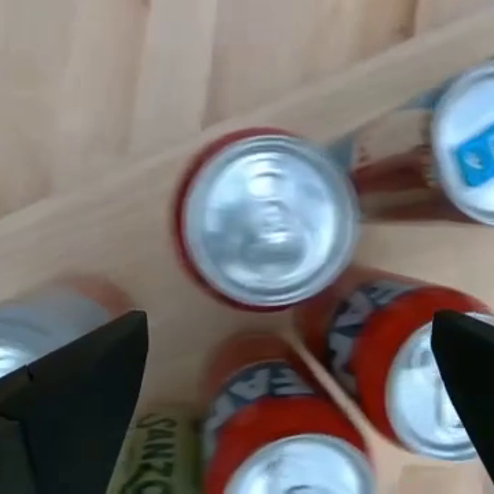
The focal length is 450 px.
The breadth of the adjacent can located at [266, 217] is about 2 inches.
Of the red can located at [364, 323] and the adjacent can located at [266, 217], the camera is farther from the red can.
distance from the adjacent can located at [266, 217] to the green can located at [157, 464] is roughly 5 inches
